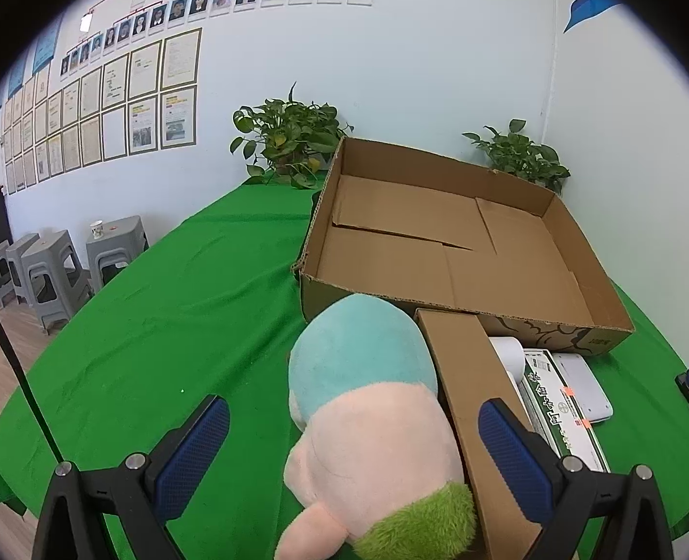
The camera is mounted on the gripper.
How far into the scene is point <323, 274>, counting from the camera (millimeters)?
346 millimeters.
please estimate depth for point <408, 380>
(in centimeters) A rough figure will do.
16 centimeters.
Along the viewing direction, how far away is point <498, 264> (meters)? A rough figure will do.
0.42 meters.
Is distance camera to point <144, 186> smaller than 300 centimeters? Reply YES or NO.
YES.
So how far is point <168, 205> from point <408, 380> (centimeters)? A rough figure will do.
168 centimeters.
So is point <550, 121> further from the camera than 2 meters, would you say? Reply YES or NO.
NO.
